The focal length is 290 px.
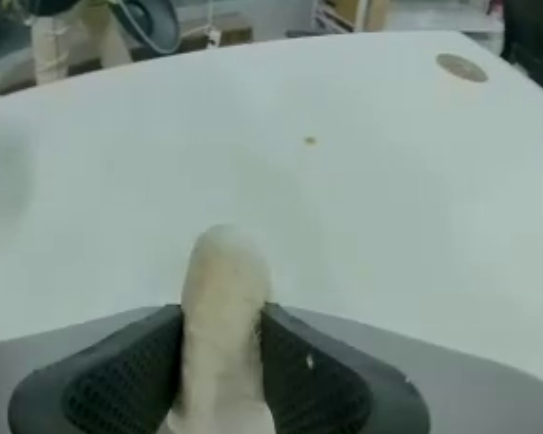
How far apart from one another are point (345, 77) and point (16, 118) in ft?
0.994

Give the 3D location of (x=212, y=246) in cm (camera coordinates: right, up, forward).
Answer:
(-2.3, -1.2, 11.1)

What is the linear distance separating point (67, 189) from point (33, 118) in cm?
11.1

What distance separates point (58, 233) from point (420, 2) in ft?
10.744

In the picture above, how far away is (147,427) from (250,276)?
6.6 cm

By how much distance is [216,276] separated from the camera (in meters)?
0.107

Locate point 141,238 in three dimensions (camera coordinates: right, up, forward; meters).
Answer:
(-0.065, -0.013, 0.138)

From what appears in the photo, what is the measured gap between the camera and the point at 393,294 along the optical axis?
13.0cm

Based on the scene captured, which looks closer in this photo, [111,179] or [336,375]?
[336,375]

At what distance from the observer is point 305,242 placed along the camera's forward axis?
0.468 feet

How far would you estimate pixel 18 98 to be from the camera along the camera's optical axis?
0.208 m

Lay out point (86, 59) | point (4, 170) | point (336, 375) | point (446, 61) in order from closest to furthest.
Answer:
point (336, 375), point (4, 170), point (446, 61), point (86, 59)

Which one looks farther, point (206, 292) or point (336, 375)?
point (206, 292)

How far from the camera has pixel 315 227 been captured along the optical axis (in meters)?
0.148

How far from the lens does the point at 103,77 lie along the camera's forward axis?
22.5cm

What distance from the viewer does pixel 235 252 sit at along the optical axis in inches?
4.39

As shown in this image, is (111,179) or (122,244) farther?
(111,179)

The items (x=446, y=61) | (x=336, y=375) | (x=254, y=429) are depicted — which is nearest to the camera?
(x=336, y=375)

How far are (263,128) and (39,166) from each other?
164 millimetres

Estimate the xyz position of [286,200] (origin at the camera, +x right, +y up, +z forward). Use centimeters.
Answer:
(0.8, 0.9, 15.6)

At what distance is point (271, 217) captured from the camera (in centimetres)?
15.0

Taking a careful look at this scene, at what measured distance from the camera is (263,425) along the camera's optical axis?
10.6cm

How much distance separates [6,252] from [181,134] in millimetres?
134
